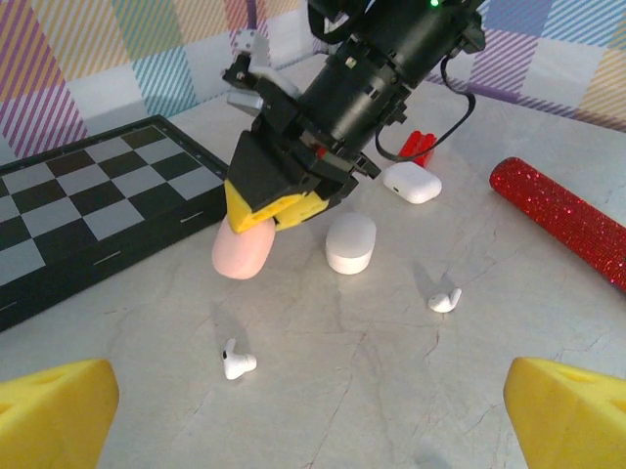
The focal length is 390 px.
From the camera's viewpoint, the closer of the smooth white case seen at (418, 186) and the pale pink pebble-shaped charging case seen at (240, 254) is the pale pink pebble-shaped charging case.
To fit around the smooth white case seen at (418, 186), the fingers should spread 5.9 centimetres.
